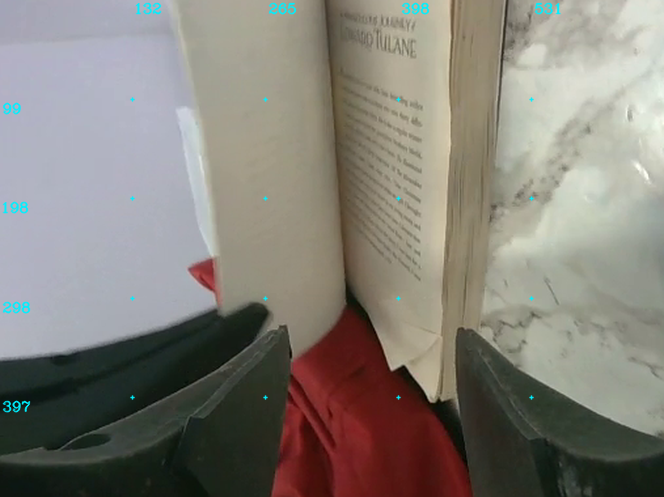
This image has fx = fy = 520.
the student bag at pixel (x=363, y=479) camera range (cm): 25
